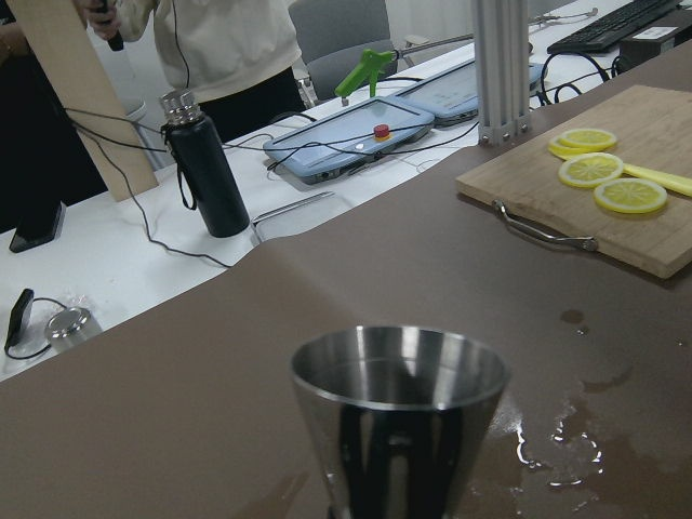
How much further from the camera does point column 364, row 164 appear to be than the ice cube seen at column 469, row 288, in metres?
I can't find the ice cube in this picture.
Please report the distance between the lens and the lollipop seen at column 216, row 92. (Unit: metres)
I don't see a lollipop.
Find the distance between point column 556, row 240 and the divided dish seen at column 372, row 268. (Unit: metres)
The camera can't see the divided dish from here.
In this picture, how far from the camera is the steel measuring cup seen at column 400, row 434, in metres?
Depth: 0.165 metres.
